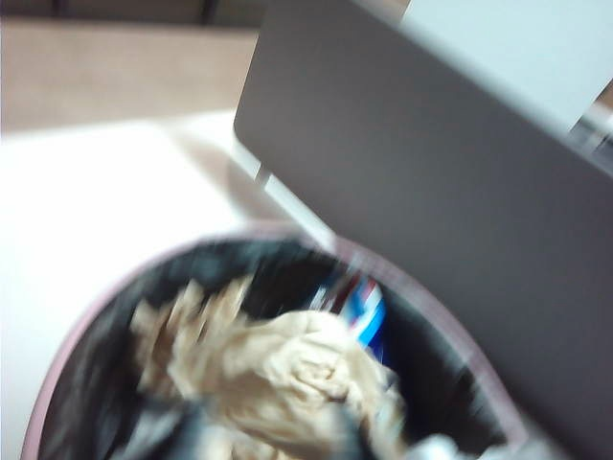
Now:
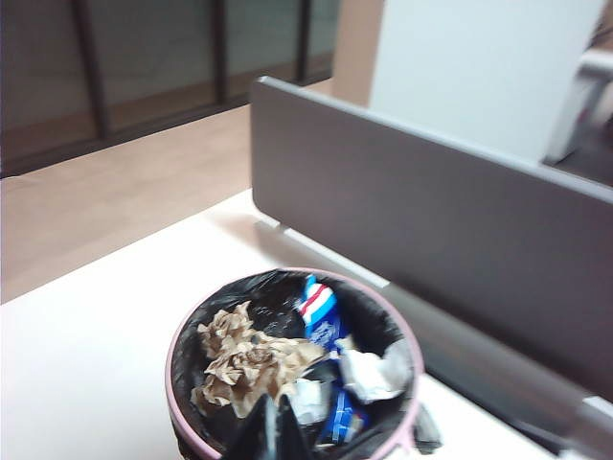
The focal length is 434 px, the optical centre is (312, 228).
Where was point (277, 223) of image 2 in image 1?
[257, 171]
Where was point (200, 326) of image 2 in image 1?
[144, 313]
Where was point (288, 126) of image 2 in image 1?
[319, 41]
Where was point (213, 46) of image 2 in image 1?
out of view
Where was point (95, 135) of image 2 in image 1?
[48, 7]
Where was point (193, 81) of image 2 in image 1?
out of view
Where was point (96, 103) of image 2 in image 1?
out of view
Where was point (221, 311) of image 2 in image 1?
[194, 294]
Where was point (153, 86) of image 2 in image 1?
out of view
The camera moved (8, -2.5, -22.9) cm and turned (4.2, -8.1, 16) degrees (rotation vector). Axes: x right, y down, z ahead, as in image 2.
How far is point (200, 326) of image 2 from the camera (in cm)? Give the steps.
In image 1: (144, 313)
Lens distortion: small
Without the rotation = (144, 313) rotated by (-4.2, 8.1, -16) degrees = (241, 376)
Disparity in y = 376 - 326 = 50 px
Pixels from centre = 376 - 228 = 148 px
Depth = (focal length * move down - pixels from centre * move ahead) / disparity = (434 * (-2.5) - 148 * (-22.9)) / 50 = (-1085 - (-3389.2)) / 50 = 2304.2 / 50 = 46.1 cm
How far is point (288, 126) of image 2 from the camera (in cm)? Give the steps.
In image 1: (319, 41)
Lens distortion: small
Without the rotation = (319, 41) rotated by (-4.2, 8.1, -16) degrees = (332, 73)
Disparity in y = 73 - 126 = -53 px
Pixels from centre = 73 - 228 = -155 px
Depth = (focal length * move down - pixels from centre * move ahead) / disparity = (434 * (-2.5) - (-155) * (-22.9)) / (-53) = (-1085 - 3549.5) / (-53) = -4634.5 / (-53) = 87.4 cm
